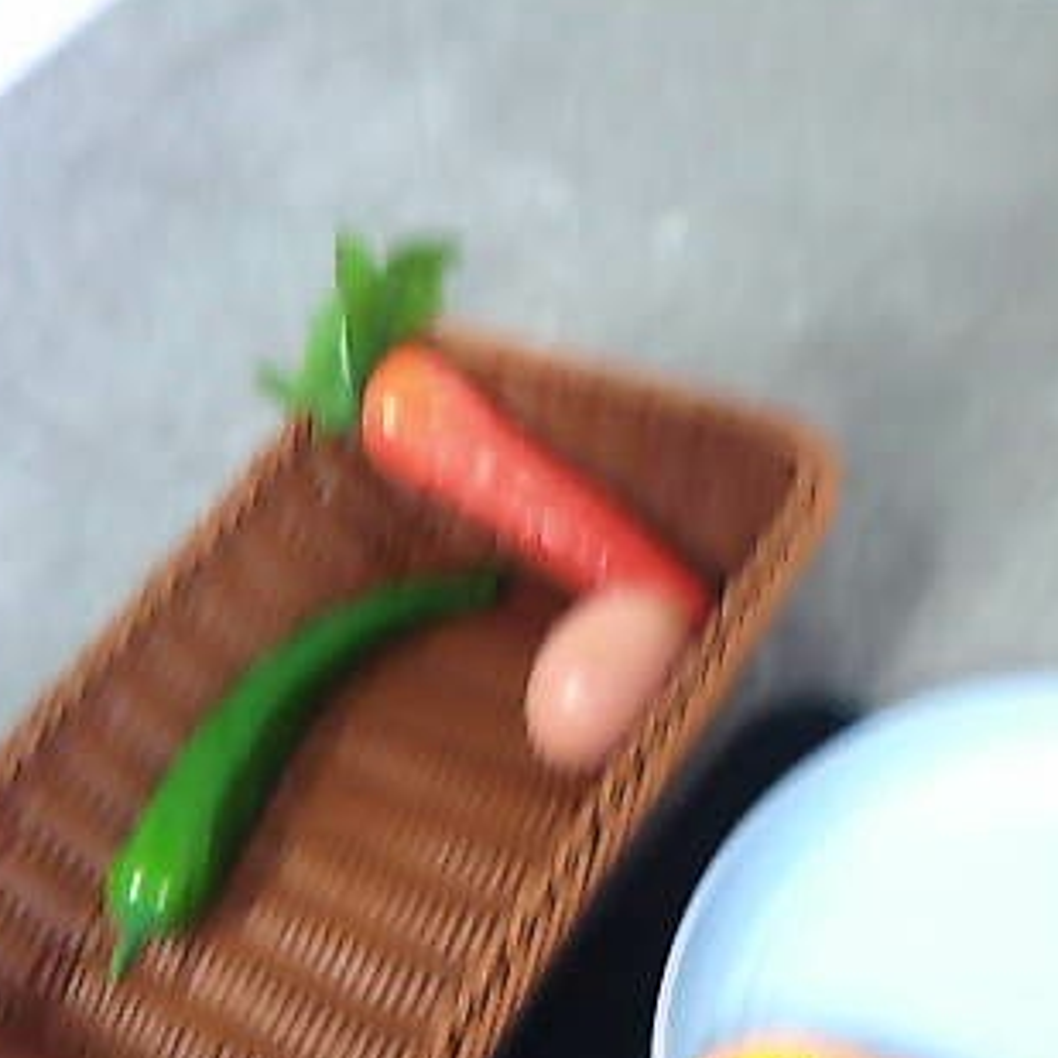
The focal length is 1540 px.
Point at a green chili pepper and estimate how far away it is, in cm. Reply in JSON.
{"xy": [179, 854], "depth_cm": 46.2}
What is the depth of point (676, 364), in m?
0.606
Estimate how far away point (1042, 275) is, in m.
0.593
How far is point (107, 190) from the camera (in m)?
0.762
